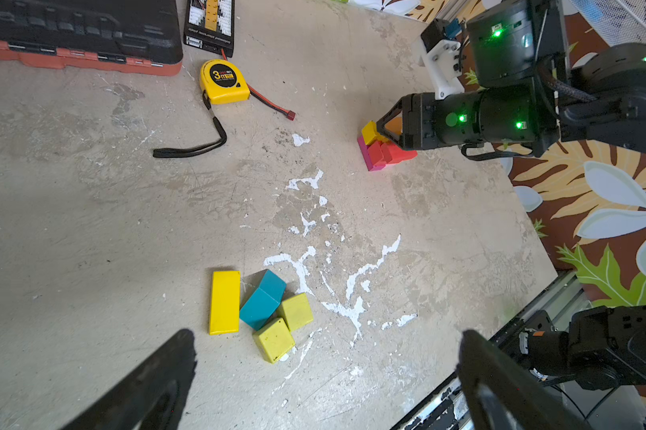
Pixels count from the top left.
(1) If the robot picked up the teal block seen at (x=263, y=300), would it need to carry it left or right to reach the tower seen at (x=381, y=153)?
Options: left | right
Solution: right
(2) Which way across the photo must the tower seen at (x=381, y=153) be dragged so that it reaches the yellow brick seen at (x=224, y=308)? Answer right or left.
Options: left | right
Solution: left
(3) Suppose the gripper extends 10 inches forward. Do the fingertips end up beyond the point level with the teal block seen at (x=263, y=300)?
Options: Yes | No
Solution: Yes
